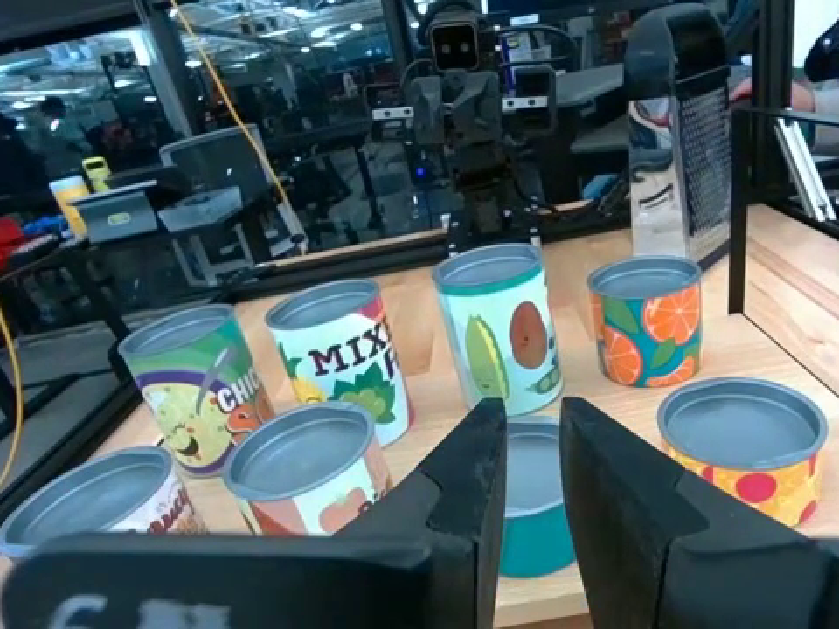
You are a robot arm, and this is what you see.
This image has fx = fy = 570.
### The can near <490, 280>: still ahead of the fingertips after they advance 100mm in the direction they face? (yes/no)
Yes

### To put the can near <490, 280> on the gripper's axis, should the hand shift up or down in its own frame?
down

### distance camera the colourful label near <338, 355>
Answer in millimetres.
294

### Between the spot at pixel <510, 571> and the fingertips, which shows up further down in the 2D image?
The spot at pixel <510, 571>

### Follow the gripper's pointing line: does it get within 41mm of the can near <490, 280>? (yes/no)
Yes

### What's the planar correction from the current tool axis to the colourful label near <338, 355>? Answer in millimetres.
83 to the left / 62 down

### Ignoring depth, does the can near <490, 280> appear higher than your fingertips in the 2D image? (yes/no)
Yes

